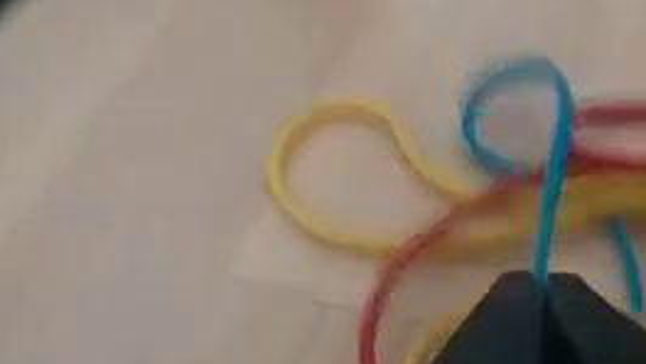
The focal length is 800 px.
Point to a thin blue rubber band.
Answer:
(548, 190)

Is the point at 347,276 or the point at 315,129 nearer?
the point at 347,276

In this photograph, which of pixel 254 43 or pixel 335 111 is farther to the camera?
pixel 254 43

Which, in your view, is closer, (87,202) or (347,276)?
(347,276)

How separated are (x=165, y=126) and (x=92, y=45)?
36 mm

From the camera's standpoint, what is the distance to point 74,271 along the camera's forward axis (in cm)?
14.7

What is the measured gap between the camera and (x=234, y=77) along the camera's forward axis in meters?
0.17

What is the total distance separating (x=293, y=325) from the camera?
12.8cm

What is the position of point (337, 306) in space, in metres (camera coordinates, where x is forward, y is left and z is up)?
(0.127, -0.003, -0.019)

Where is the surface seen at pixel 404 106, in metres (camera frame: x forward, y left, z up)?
(0.150, -0.016, 0.014)

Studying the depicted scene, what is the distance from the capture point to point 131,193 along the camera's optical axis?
0.510 ft

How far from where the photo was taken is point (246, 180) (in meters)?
0.15

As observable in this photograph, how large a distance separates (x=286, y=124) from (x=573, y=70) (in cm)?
5.6

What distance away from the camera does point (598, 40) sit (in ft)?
0.48

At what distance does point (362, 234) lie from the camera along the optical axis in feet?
0.44

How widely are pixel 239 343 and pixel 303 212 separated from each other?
0.080 feet

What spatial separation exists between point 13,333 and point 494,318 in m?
0.09

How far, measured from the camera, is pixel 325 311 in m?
0.13
